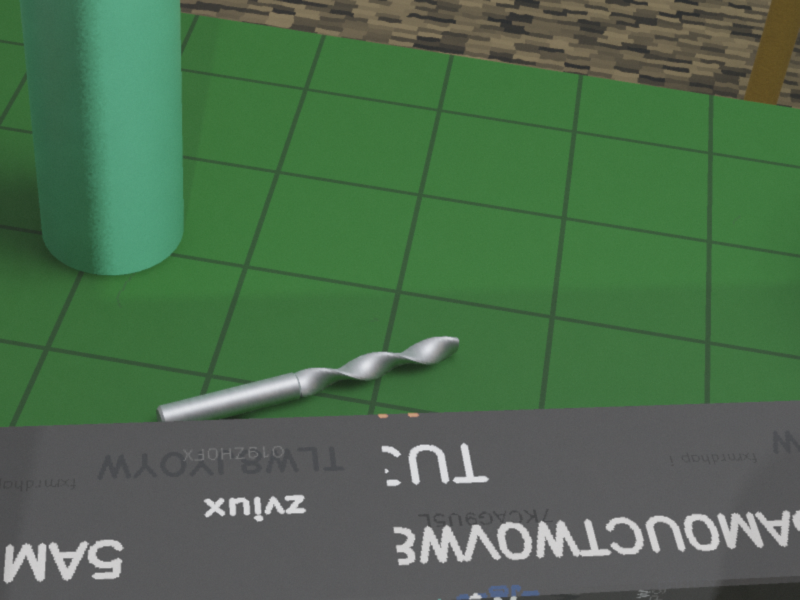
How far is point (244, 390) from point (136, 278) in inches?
1.94

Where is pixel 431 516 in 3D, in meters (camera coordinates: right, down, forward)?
(0.006, 0.039, 0.283)

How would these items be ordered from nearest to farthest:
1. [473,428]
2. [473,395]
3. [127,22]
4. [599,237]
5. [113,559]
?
1. [113,559]
2. [473,428]
3. [127,22]
4. [473,395]
5. [599,237]

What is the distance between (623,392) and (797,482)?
0.070 meters

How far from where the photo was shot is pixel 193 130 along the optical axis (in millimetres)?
418

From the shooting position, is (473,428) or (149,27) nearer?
(473,428)

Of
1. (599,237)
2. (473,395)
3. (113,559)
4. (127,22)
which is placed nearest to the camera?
(113,559)

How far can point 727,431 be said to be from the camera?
30.4 cm

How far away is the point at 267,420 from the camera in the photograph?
0.296 metres

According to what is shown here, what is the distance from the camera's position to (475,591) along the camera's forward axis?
10.70 inches

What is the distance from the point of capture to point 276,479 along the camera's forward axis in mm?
286

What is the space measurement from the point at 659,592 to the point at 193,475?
0.280ft

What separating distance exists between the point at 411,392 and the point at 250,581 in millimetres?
95

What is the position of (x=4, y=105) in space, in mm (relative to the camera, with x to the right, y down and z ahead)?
(-105, -52, 419)

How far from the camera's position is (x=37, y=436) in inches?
11.38

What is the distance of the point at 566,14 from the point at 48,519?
5.689ft

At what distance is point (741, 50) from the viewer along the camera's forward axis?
191.8 cm

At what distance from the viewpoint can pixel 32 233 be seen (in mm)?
384

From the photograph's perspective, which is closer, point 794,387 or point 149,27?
point 149,27

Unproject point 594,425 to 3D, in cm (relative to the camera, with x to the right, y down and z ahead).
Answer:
(3.7, 2.4, 30.2)

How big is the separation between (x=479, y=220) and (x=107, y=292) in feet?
0.313

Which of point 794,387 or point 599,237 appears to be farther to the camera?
point 599,237

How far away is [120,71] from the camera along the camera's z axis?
0.335m
